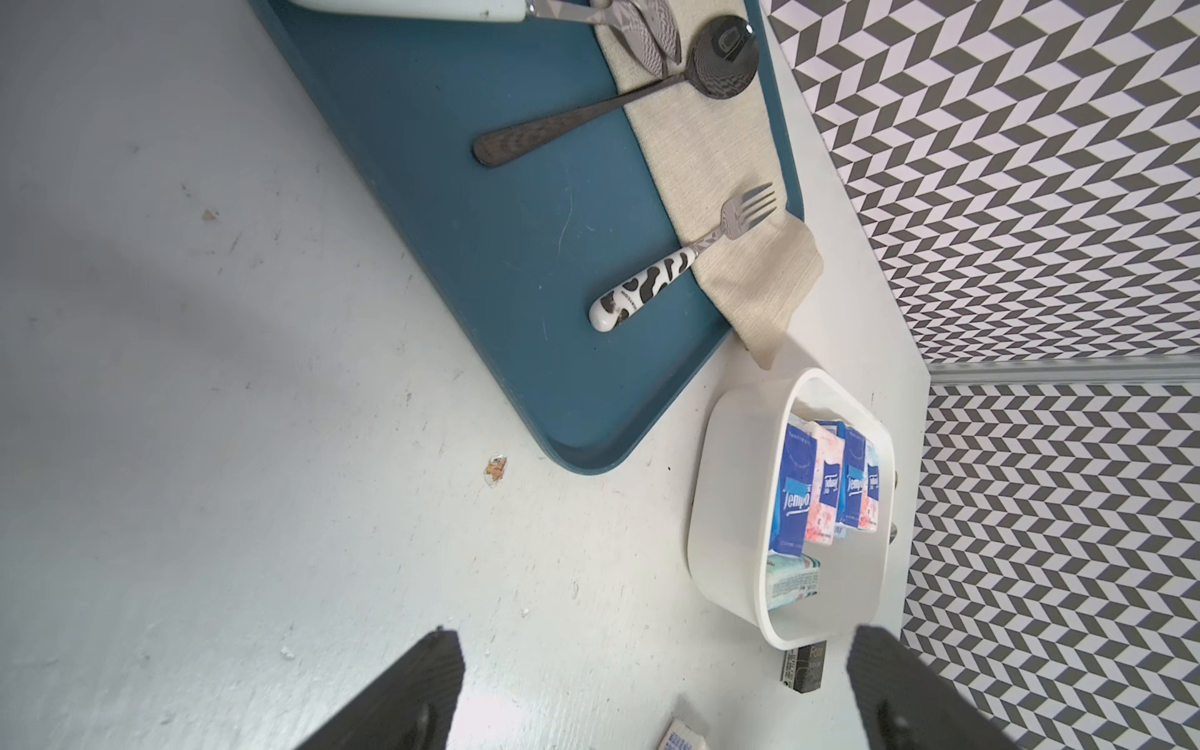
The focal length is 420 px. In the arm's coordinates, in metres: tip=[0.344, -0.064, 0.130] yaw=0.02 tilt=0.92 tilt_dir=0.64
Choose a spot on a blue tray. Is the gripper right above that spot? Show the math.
Blue tray: pixel (520, 259)
Where the gripper would land: (428, 530)
Offset right in the picture: about 0.037 m
Offset up in the picture: about 0.111 m
Picture right, in the arm's axes = (cos(yaw), sin(yaw)) = (cos(0.02), sin(0.02)) = (1.000, 0.020)
Picture up, in the arm's axes = (-sin(yaw), cos(yaw)) = (-0.020, 1.000)
Move = offset right * picture right + offset up * picture up = 0.037 * (1.000, 0.020) + 0.111 * (-0.020, 1.000) = (0.035, 0.112) m
New position = tip + move = (0.344, -0.064) + (0.035, 0.112) = (0.379, 0.048) m
Distance to move = sqrt(0.035^2 + 0.112^2) = 0.117 m
Lined up (within 0.02 m)? 0.117 >= 0.02, so no
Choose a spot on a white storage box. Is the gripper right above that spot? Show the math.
White storage box: pixel (713, 520)
Where the gripper would land: (428, 530)
Offset right in the picture: about 0.166 m
Offset up in the picture: about -0.022 m (as if seen from straight overhead; perspective puts the point's pixel above the landing spot)
Picture right, in the arm's axes = (cos(yaw), sin(yaw)) = (cos(0.02), sin(0.02)) = (1.000, 0.020)
Picture up, in the arm's axes = (-sin(yaw), cos(yaw)) = (-0.020, 1.000)
Move = offset right * picture right + offset up * picture up = 0.166 * (1.000, 0.020) + (-0.022) * (-0.020, 1.000) = (0.166, -0.019) m
New position = tip + move = (0.344, -0.064) + (0.166, -0.019) = (0.510, -0.083) m
Distance to move = sqrt(0.166^2 + (-0.019)^2) = 0.167 m
Lined up (within 0.02 m)? 0.167 >= 0.02, so no
